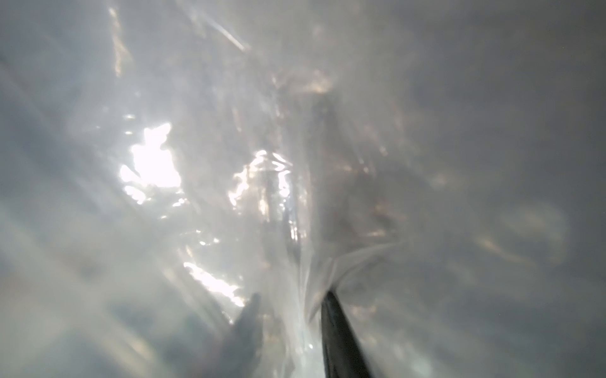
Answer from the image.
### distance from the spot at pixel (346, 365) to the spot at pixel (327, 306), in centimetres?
2.1 cm

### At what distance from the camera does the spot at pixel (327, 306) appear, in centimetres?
7.9 cm

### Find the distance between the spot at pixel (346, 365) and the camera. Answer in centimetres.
5.9 cm

